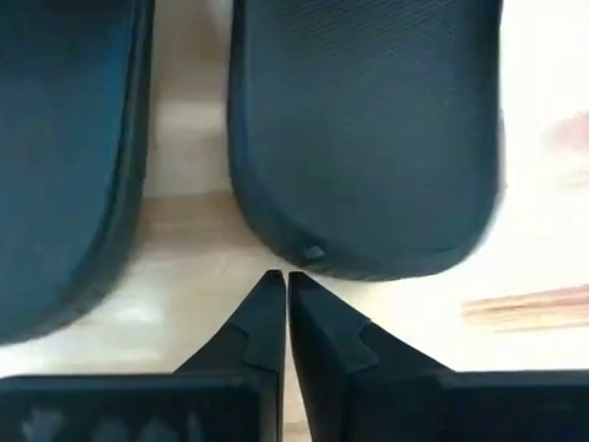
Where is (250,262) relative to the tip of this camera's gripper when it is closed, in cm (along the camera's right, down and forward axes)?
(-1.4, -0.6, 1.6)

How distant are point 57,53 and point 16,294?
6.4 cm

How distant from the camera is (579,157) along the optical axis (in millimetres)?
157

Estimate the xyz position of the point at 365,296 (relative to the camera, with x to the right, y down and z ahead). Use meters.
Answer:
(0.022, 0.024, 0.132)

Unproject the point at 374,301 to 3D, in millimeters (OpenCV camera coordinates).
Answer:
(26, 26, 132)

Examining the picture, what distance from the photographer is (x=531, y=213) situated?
0.489 feet

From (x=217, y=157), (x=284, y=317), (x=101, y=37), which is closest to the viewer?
(x=284, y=317)

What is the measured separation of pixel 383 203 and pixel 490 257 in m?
0.05

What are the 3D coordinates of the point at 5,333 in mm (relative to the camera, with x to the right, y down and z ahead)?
(-70, 27, 90)

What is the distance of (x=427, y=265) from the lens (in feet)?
0.40

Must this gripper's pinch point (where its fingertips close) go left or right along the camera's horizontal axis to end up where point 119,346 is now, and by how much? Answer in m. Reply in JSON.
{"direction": "left", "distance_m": 0.051}

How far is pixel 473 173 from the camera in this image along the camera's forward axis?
5.15 inches

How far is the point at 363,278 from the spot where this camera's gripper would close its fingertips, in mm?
27

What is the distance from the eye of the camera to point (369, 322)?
0.08 m

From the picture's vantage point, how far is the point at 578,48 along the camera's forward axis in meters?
0.17

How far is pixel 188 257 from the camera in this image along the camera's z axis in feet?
0.40

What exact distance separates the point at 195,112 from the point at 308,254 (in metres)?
0.06

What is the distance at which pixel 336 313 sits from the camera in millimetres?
79

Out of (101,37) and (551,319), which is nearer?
(101,37)

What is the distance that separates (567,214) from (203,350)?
145 millimetres

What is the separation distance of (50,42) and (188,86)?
43 millimetres

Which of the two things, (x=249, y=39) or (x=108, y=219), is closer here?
(x=108, y=219)

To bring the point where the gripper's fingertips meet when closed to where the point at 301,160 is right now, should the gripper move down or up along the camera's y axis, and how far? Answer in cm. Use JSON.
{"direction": "up", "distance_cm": 3.7}

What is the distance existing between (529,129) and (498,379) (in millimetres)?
144

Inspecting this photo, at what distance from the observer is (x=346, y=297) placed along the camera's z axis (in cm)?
13.0

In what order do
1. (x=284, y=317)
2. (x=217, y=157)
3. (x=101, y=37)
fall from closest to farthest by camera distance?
(x=284, y=317) < (x=101, y=37) < (x=217, y=157)
